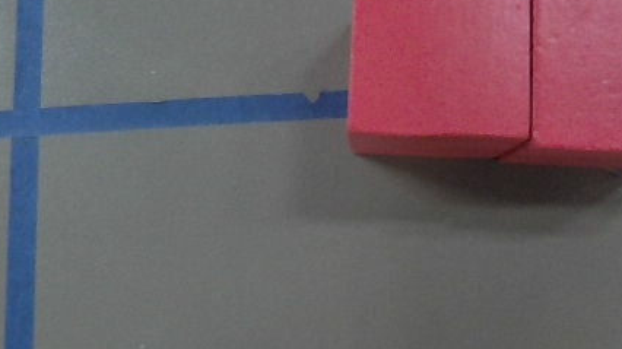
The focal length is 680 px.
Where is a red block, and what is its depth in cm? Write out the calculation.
Position in the image: (440, 34)
Opposite edges: (352, 61), (529, 61)
Size in the image = 529 − 352 = 177 px
True size ≈ 4.7 cm
Depth = focal length × true size / size in the image = 680 × 4.7 / 177 = 18.1 cm
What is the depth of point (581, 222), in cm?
22.7
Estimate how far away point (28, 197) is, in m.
0.23
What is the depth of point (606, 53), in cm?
18.1
